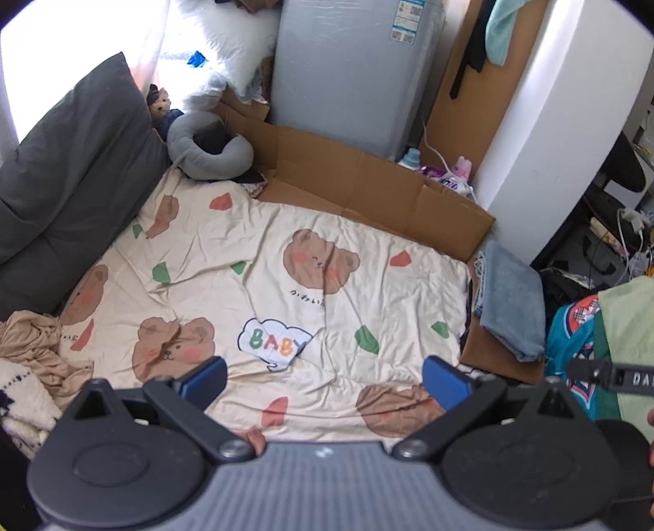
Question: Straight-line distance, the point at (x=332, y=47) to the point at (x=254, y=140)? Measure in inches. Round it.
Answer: My estimate is 16 in.

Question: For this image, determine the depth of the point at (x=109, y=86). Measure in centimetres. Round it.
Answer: Close to 49 cm.

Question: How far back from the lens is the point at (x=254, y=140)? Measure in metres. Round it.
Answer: Somewhere near 0.90 m.

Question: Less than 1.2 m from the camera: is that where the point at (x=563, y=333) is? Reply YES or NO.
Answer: YES

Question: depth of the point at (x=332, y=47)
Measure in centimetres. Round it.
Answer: Roughly 63 cm.

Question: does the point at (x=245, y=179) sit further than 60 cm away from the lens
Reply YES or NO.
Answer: YES

